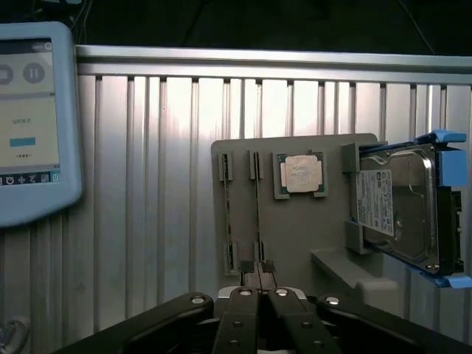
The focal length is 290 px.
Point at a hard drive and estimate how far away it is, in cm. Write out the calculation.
Pixel: (407, 210)
Opposite edges: (408, 144), (410, 264)
Size in pixels = sqrt((410 - 408)^2 + (264 - 144)^2) = 120 px
Actual size: about 10.2 cm
Depth = focal length * actual size / size in pixels = 290 * 10.2 / 120 = 24.6 cm
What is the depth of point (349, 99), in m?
0.370
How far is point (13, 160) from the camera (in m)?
0.331
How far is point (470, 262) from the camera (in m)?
0.376
